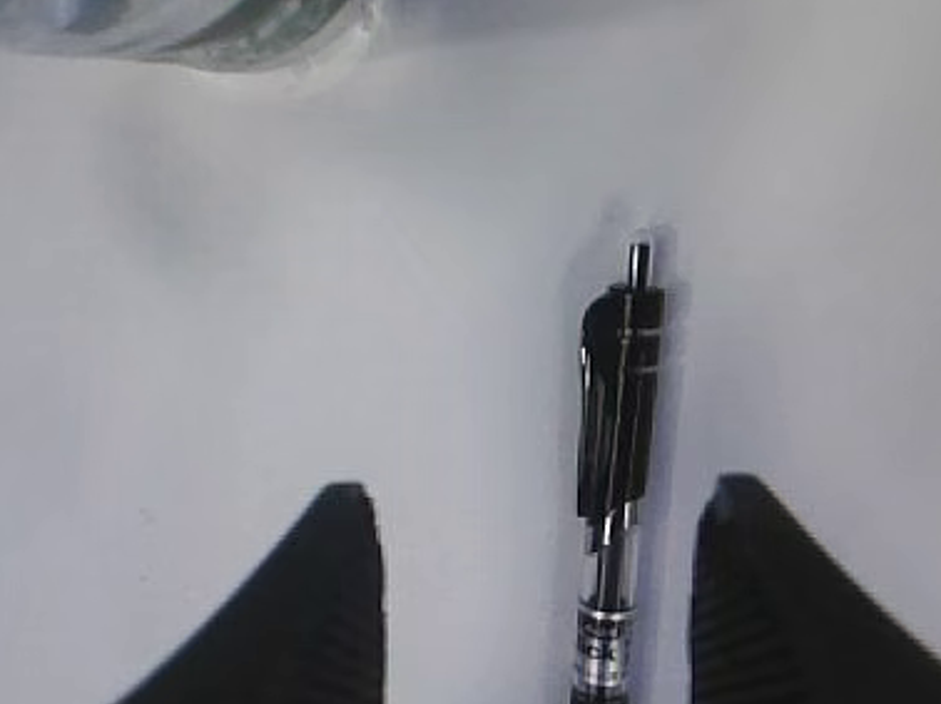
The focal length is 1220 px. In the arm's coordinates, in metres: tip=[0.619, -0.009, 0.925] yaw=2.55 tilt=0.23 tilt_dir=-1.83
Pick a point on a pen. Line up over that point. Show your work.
Pen: pixel (623, 319)
Going straight down, the gripper lands at: (567, 249)
Gap right in the image ≈ 0.011 m
Gap up in the image ≈ -0.012 m
Image right, in the arm's axes = (cos(yaw), sin(yaw)) = (cos(2.55), sin(2.55)) = (-0.830, 0.558)
Image up, in the arm's axes = (-sin(yaw), cos(yaw)) = (-0.558, -0.830)
Move = gap right × image right + gap up × image up = 0.011 × (-0.830, 0.558) + (-0.012) × (-0.558, -0.830) = (-0.002, 0.016) m
Goal = tip + move = (0.619, -0.009) + (-0.002, 0.016) = (0.617, 0.007) m
Length of the move = √((-0.002)² + 0.016²) = 0.016 m
Lined up before moving (within 0.02 m)? 0.016 < 0.02, so yes
